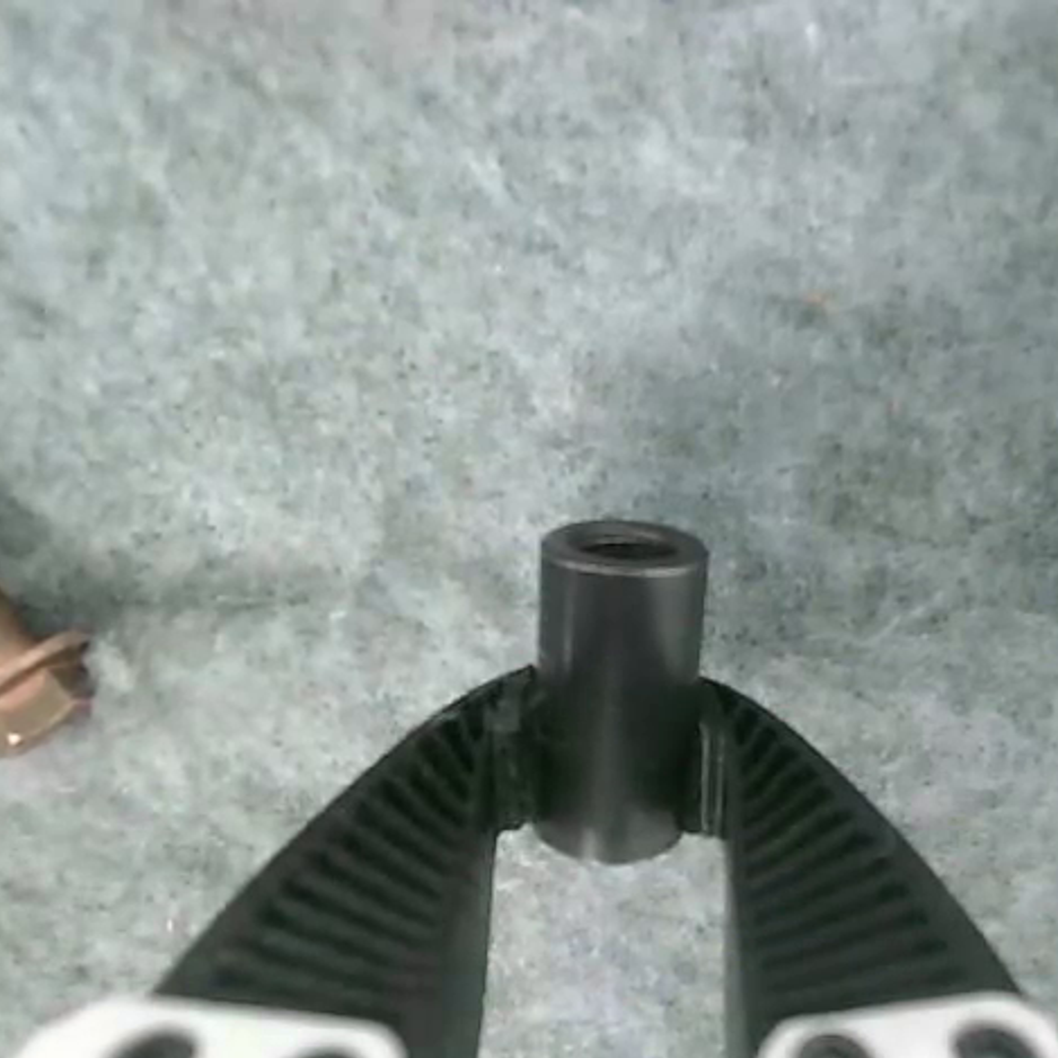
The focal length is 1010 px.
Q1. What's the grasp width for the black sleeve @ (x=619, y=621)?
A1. ~1.8 centimeters

